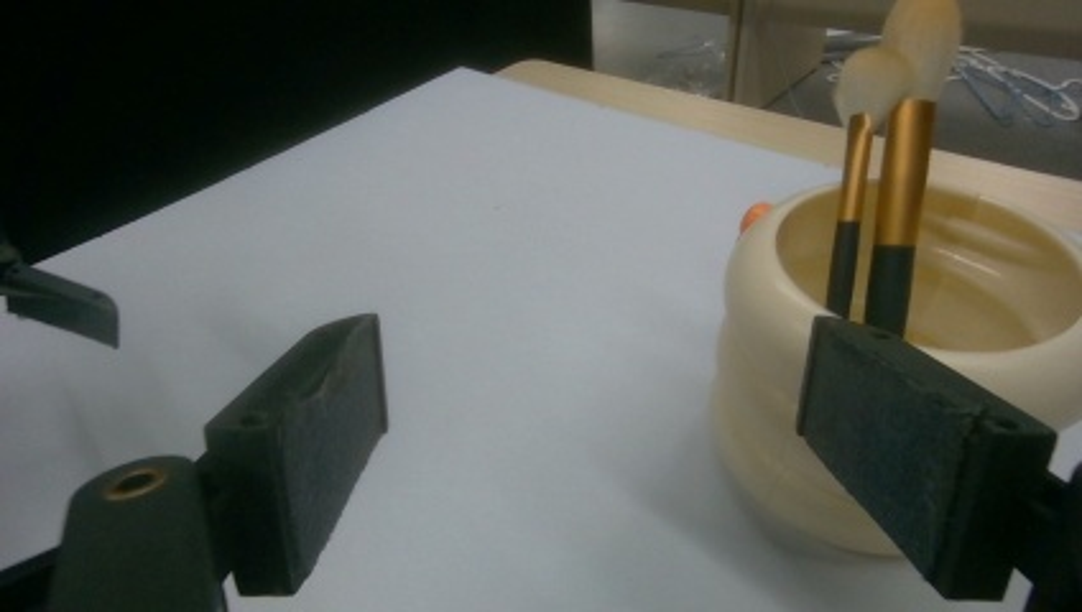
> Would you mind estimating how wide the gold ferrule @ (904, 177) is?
1.2 cm
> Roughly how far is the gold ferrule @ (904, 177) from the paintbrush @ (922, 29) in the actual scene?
4.3 cm
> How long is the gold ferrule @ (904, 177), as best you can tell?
4.4 cm
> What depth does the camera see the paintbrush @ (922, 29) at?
16.4 cm
